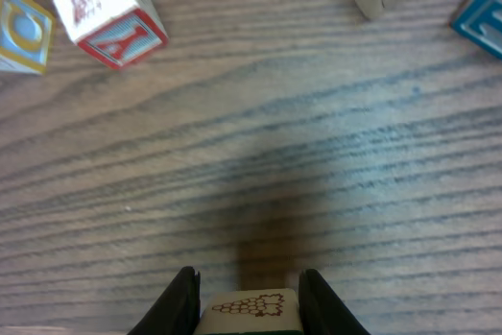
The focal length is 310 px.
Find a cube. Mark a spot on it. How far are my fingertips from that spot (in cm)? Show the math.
Where the fingertips would meet: at (259, 285), depth ≈ 9.5 cm
Cube: at (114, 27), depth ≈ 11.9 cm
Forward = object depth - fingertip depth = 11.9 - 9.5 = 2.4 cm
Right of the fingertips ≈ -5.6 cm
Down from the fingertips ≈ -9.0 cm
Straight-line distance = sqrt(forward^2 + right^2 + down^2) = sqrt(2.4^2 + (-5.6)^2 + (-9.0)^2) = 10.9 cm
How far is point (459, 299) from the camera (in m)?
0.122
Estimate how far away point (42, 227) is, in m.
0.147
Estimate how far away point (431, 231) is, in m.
0.125
